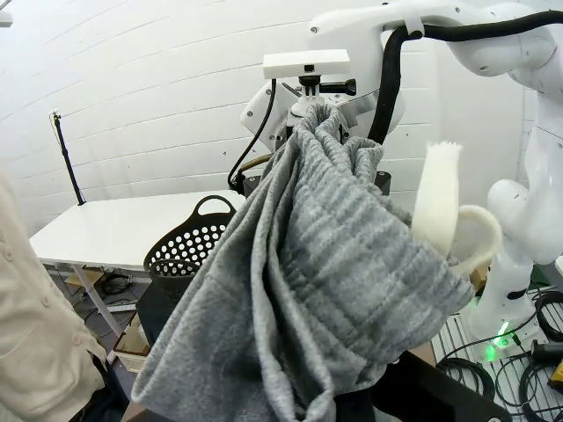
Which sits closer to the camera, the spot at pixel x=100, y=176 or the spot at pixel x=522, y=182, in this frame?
spot at pixel x=522, y=182
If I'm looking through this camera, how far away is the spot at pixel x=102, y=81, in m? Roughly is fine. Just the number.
1.6
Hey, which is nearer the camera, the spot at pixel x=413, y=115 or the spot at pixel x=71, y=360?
spot at pixel x=71, y=360
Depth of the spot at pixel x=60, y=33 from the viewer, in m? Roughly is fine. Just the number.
1.5
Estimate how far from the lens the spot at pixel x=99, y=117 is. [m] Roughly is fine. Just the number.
1.8
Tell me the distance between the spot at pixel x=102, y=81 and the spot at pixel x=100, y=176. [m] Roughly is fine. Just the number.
0.7
